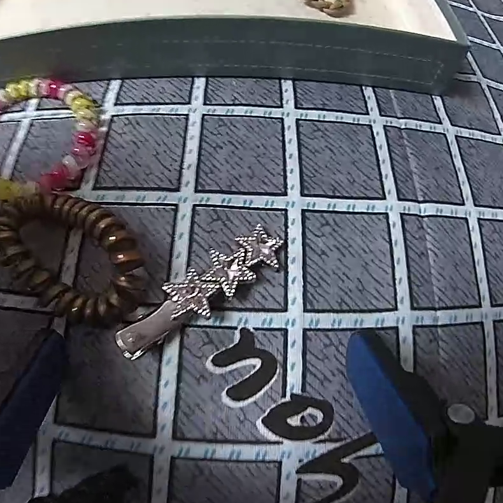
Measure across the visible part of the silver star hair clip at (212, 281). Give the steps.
Real size: about 6.4 cm
Edge pixels: (118, 345), (276, 238)
Size in pixels = sqrt((276 - 118)^2 + (345 - 238)^2) = 191 px
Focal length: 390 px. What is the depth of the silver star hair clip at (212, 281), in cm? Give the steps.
Distance from the camera = focal length * real size / size in pixels = 390 * 6.4 / 191 = 13.1 cm
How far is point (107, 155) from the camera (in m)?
0.15
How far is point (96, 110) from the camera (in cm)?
16.3
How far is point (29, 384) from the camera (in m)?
0.09
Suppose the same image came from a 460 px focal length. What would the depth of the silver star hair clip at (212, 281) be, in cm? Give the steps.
Distance from the camera = focal length * real size / size in pixels = 460 * 6.4 / 191 = 15.4 cm
